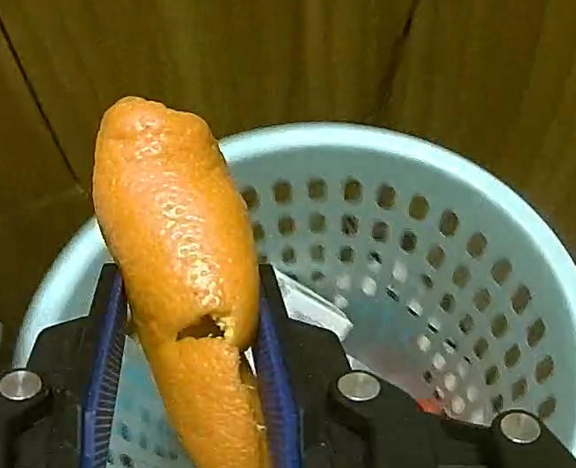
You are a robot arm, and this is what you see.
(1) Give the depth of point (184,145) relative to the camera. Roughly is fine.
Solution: 12 centimetres
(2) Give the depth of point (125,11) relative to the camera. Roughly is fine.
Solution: 44 centimetres
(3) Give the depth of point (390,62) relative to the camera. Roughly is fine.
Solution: 61 centimetres
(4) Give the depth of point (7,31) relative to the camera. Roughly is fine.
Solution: 40 centimetres
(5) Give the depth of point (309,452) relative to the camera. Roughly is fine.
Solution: 7 centimetres
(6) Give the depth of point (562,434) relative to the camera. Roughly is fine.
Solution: 21 centimetres
